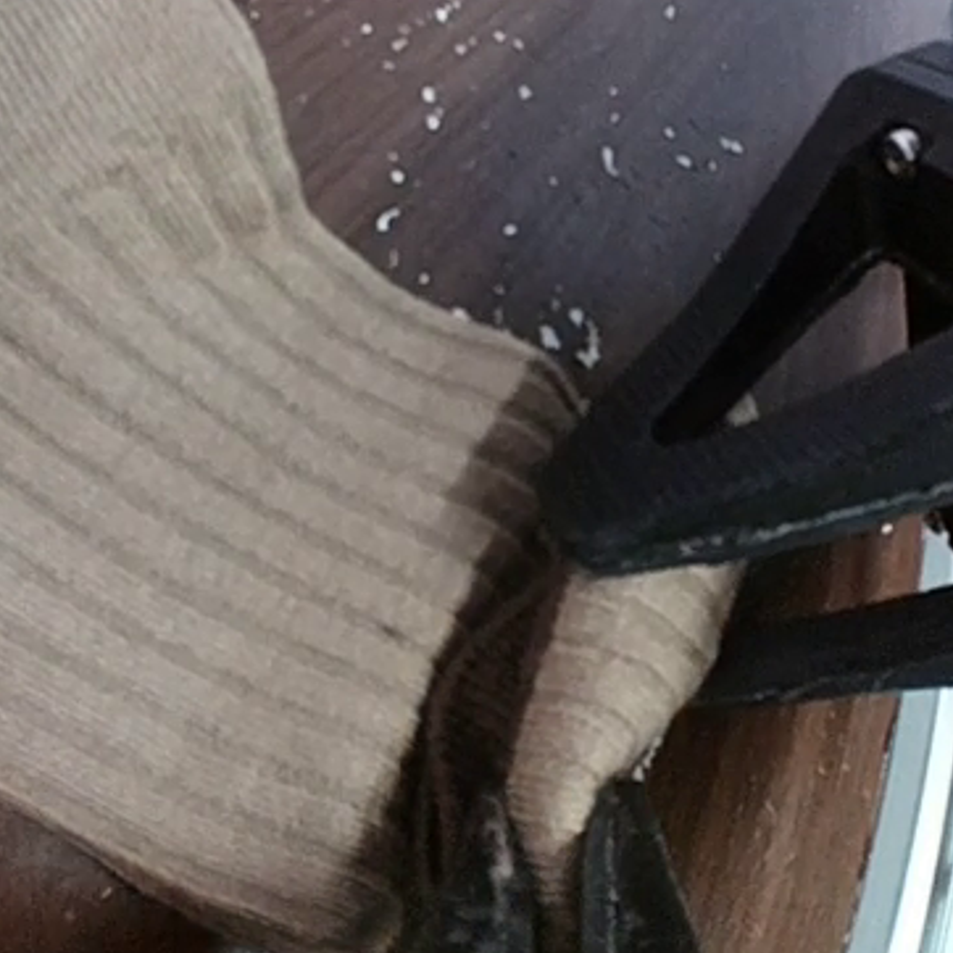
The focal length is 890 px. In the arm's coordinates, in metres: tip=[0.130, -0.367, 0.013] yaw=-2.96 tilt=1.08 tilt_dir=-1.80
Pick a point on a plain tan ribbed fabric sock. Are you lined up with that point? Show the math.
Plain tan ribbed fabric sock: pixel (82, 464)
Spot straight below the gripper: (556, 817)
Gap right in the image ~ -0.057 m
Gap up in the image ~ 0.032 m
Image right, in the arm's axes = (cos(yaw), sin(yaw)) = (cos(-2.96), sin(-2.96)) = (-0.984, -0.181)
Image up, in the arm's axes = (-sin(yaw), cos(yaw)) = (0.181, -0.984)
Move = gap right * image right + gap up * image up = -0.057 * (-0.984, -0.181) + 0.032 * (0.181, -0.984) = (0.062, -0.021) m
Target = tip + move = (0.130, -0.367) + (0.062, -0.021) = (0.192, -0.388) m
Distance to move = sqrt(0.062**2 + (-0.021)**2) = 0.065 m
Lined up (within 0.02 m)? 0.065 >= 0.02, so no
